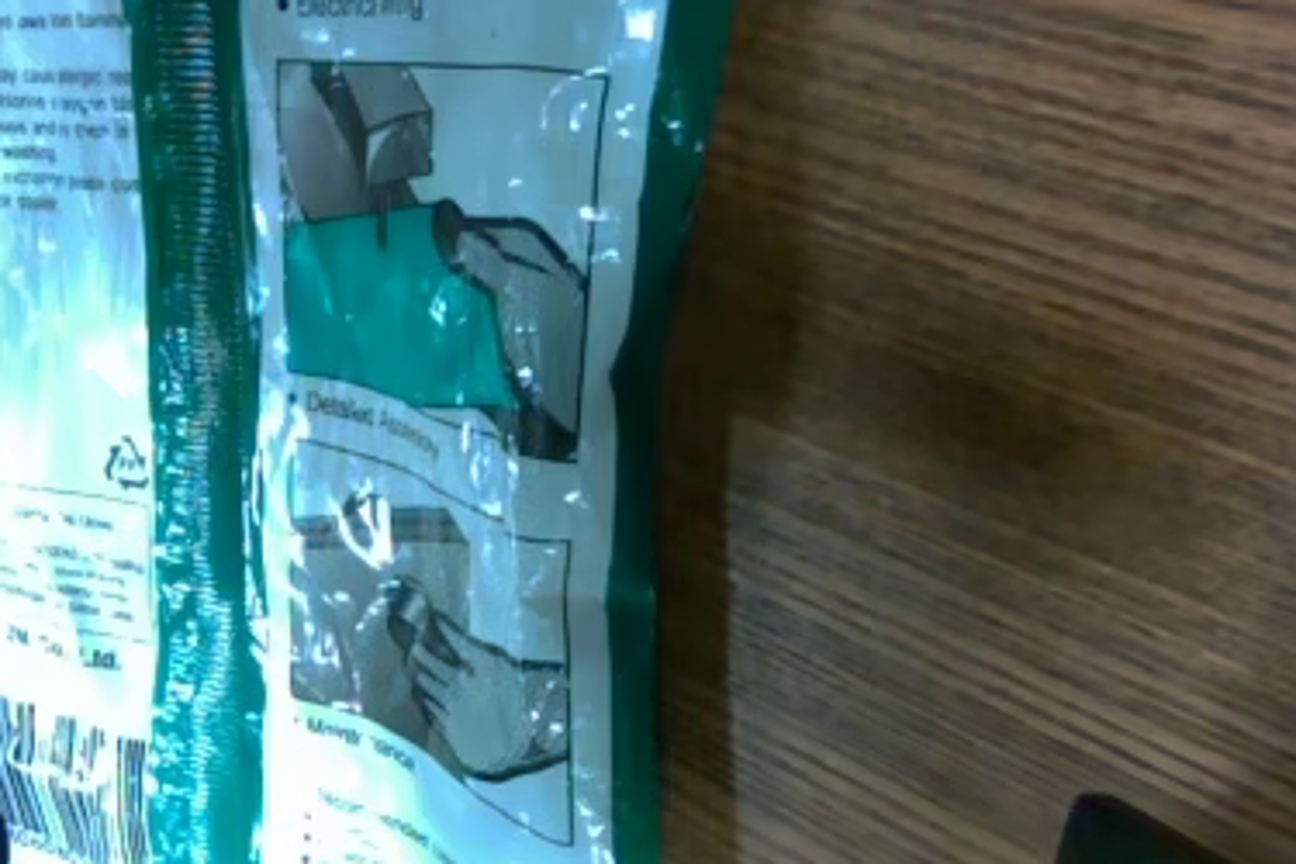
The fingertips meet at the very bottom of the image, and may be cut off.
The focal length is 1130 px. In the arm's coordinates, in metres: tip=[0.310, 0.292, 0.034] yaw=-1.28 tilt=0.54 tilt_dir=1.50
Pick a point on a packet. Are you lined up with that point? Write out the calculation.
Packet: at (312, 46)
Spot straight below the gripper: (715, 651)
Offset right in the picture ≈ -0.043 m
Offset up in the picture ≈ 0.068 m
Picture right, in the arm's axes = (cos(yaw), sin(yaw)) = (cos(-1.28), sin(-1.28)) = (0.287, -0.958)
Picture up, in the arm's axes = (-sin(yaw), cos(yaw)) = (0.958, 0.287)
Move = offset right * picture right + offset up * picture up = -0.043 * (0.287, -0.958) + 0.068 * (0.958, 0.287) = (0.053, 0.061) m
Target = tip + move = (0.310, 0.292) + (0.053, 0.061) = (0.363, 0.353) m
Distance to move = sqrt(0.053^2 + 0.061^2) = 0.081 m
Lined up (within 0.02 m)? 0.081 >= 0.02, so no
